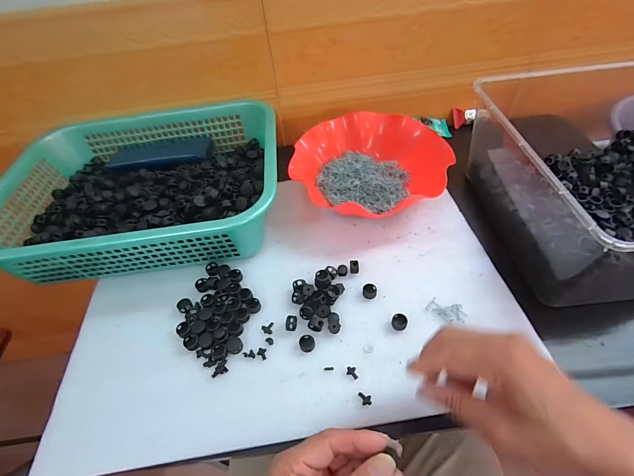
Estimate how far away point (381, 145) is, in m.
0.50
